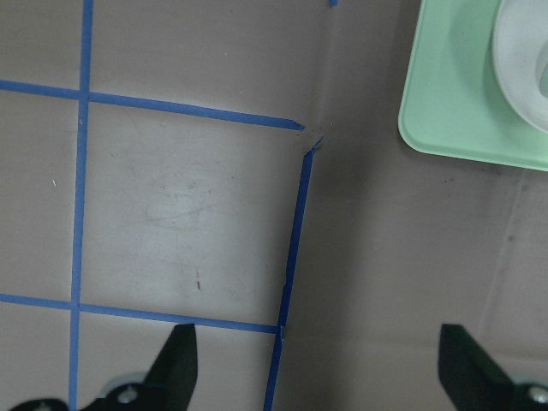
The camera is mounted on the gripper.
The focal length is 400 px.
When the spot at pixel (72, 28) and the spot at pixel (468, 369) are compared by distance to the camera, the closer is the spot at pixel (468, 369).
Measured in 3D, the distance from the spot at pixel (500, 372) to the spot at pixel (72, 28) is 452 mm.
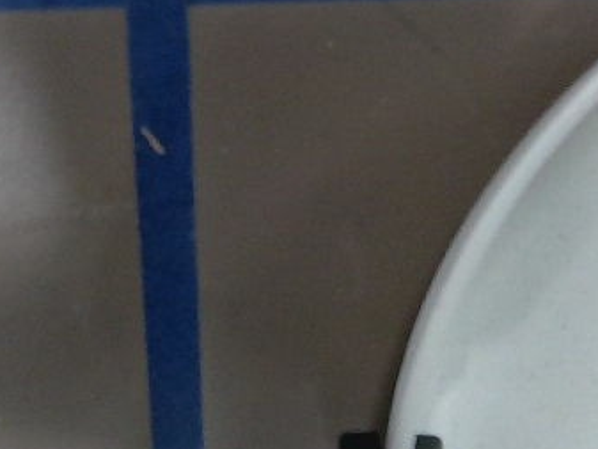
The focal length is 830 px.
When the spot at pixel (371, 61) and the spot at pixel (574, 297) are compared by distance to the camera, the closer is the spot at pixel (371, 61).
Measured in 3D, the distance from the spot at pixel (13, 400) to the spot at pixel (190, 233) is 47 mm.
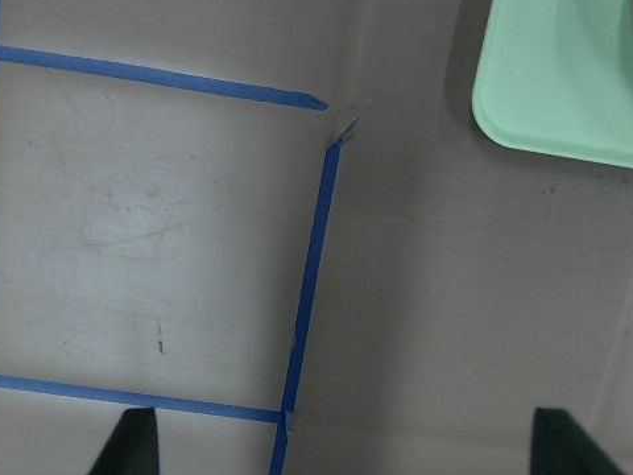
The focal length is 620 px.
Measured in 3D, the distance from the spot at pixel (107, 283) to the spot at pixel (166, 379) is 86 mm.
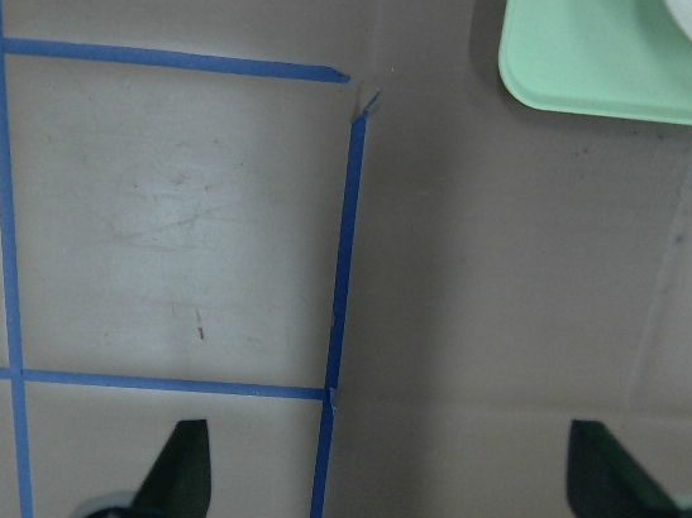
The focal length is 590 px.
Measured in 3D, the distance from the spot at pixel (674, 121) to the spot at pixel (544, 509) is 328 mm.
